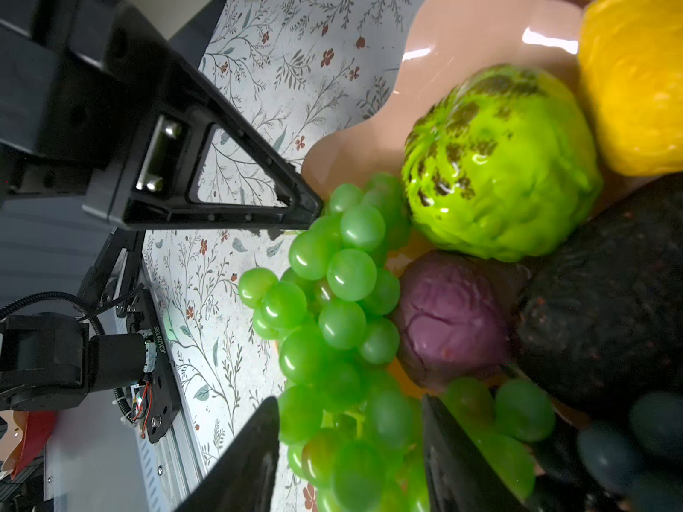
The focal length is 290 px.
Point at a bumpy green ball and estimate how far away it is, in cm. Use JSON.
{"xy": [502, 178], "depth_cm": 9.0}
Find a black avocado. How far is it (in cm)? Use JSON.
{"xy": [636, 308], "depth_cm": 8.4}
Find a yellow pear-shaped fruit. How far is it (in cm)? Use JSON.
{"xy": [678, 61], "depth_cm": 7.7}
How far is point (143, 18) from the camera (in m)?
0.09
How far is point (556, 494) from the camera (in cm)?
9.5
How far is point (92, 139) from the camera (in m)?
0.10
